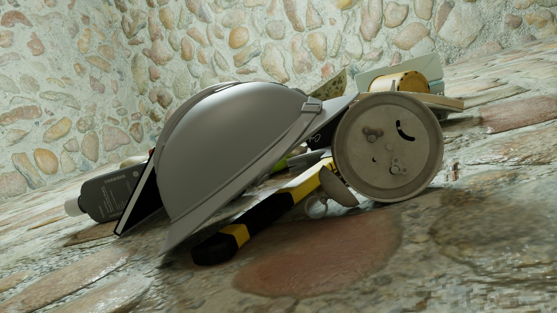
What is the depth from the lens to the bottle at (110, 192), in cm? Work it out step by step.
Edge pixels: (66, 213), (145, 161)
Real size parallel to the image plane ≈ 16.8 cm
Size in the image = √((145 - 66)² + (213 - 161)²) = 95 px
Focal length ≈ 400 px
Distance = focal length · real size / size in the image = 400 · 16.8 / 95 = 70.7 cm
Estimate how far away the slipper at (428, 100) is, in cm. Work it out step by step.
Edge pixels: (367, 92), (460, 112)
Real size parallel to the image plane ≈ 17.9 cm
Size in the image = √((460 - 367)² + (112 - 92)²) = 95 px
Distance = focal length · real size / size in the image = 400 · 17.9 / 95 = 75.4 cm
